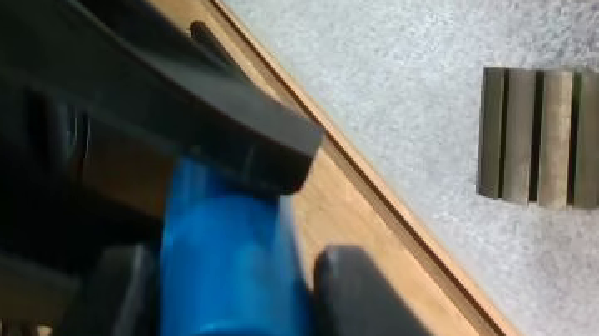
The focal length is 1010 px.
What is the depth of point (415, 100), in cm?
38.2
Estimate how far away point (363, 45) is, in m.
0.407
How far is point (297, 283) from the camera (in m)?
0.101
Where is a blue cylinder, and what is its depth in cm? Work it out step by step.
Pixel: (233, 290)
Opposite edges: (161, 286), (304, 283)
Apparent size = √((304 − 161)² + (286 − 283)²) = 143 px
True size ≈ 1.4 cm
Distance from the camera = focal length × true size / apparent size = 1010 × 1.4 / 143 = 9.9 cm
